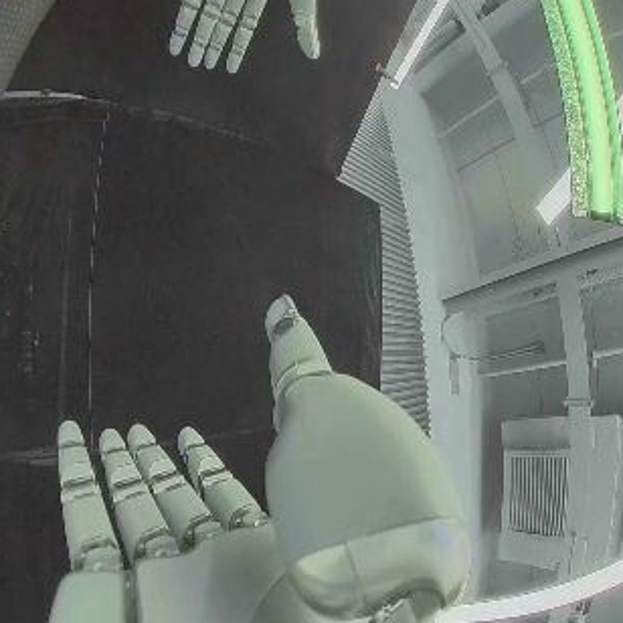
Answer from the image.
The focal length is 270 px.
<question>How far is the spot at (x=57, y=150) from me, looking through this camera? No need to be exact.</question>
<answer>52 centimeters.</answer>
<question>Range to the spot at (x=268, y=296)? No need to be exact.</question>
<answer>87 centimeters.</answer>
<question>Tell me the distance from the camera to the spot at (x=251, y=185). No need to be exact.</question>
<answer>89 centimeters.</answer>
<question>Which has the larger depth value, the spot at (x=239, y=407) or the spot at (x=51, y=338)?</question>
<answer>The spot at (x=239, y=407).</answer>
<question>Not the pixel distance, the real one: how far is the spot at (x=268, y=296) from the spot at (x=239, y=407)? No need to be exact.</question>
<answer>30 centimeters.</answer>
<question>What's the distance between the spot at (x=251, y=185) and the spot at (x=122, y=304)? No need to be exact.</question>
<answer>52 centimeters.</answer>
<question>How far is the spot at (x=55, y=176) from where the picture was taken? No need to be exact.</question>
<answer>52 centimeters.</answer>
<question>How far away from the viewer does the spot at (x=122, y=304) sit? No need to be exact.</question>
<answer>61 centimeters.</answer>
